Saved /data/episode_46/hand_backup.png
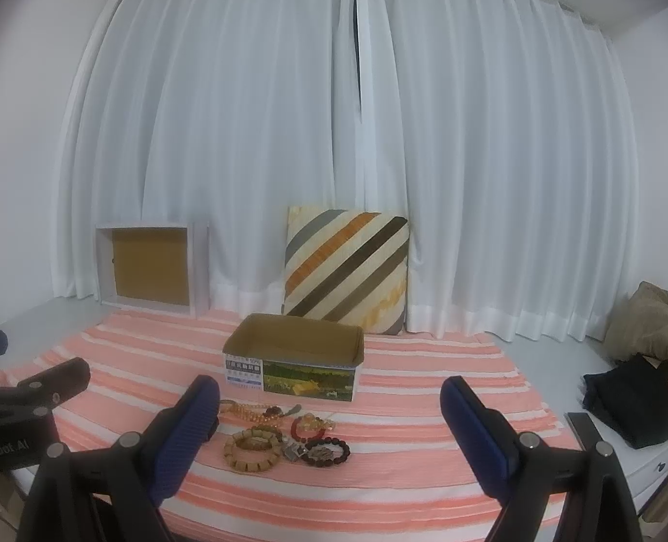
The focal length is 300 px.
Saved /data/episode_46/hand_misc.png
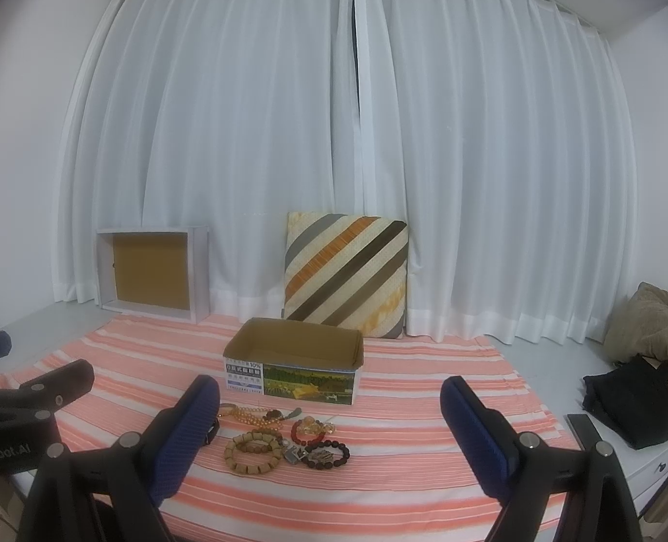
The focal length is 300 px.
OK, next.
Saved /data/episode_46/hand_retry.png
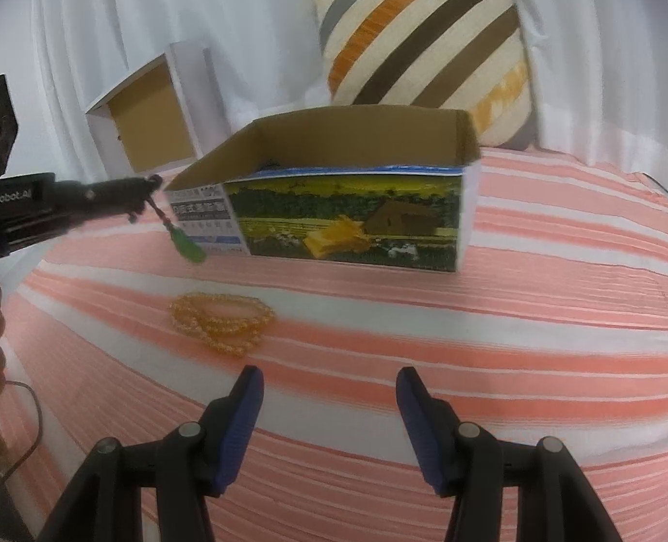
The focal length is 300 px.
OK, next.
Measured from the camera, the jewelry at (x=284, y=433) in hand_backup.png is 0.45 metres away.
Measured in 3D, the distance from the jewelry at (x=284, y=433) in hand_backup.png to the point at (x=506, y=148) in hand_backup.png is 1.04 metres.
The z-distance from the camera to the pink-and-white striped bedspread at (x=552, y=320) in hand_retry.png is 0.16 metres.
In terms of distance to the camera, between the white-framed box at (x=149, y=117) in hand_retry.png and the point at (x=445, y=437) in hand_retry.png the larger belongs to the white-framed box at (x=149, y=117) in hand_retry.png.
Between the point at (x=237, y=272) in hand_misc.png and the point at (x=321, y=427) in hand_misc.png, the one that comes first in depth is the point at (x=321, y=427) in hand_misc.png.
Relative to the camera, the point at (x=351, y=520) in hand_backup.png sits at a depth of 0.28 metres.
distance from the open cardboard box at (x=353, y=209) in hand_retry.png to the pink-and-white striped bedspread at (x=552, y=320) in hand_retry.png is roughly 0.16 metres
